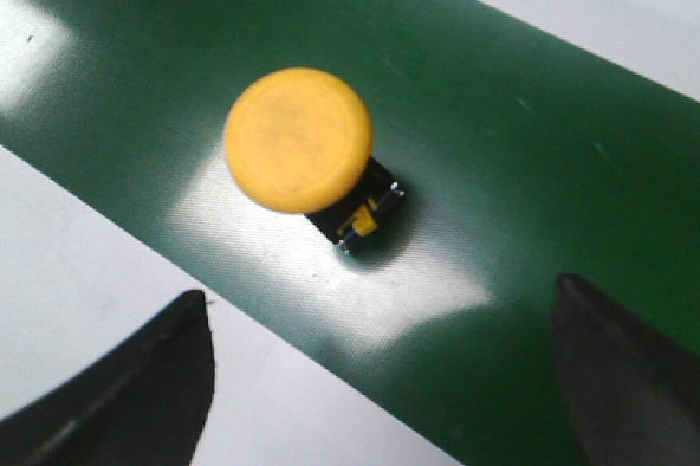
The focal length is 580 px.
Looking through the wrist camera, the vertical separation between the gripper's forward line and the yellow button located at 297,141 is 2.8 cm up.
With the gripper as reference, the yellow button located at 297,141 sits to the left.
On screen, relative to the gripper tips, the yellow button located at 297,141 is higher.
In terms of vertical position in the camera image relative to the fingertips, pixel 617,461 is further down.
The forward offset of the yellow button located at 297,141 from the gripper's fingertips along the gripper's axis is 3.6 cm.
